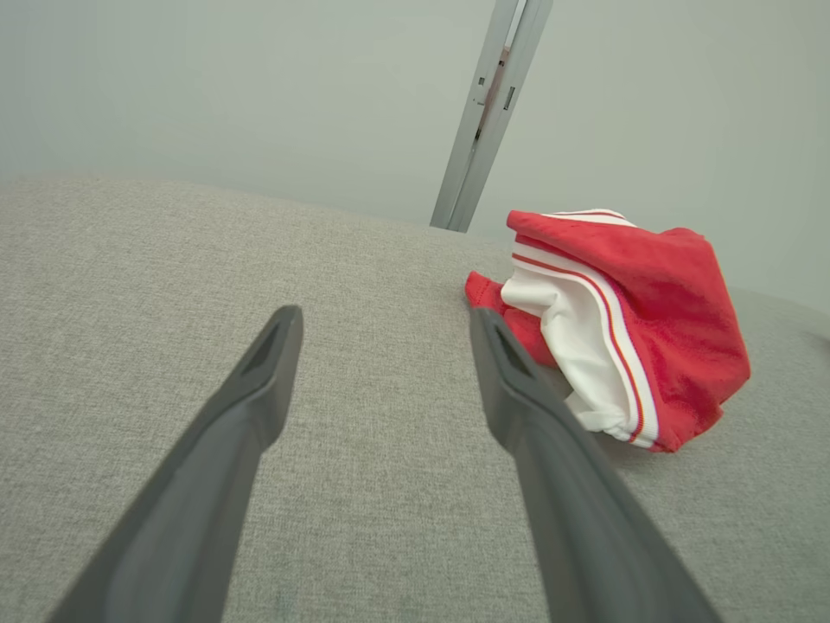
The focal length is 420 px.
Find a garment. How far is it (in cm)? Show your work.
Location: (613, 301)
Endpoints: (533, 213), (720, 414)
Apparent span = √((720 - 533)² + (414 - 213)²) = 275 px
Actual span ≈ 15.4 cm
Distance = focal length × actual span / apparent span = 420 × 15.4 / 275 = 23.5 cm
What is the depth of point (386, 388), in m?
0.25
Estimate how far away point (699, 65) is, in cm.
63.5
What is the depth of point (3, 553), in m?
0.15
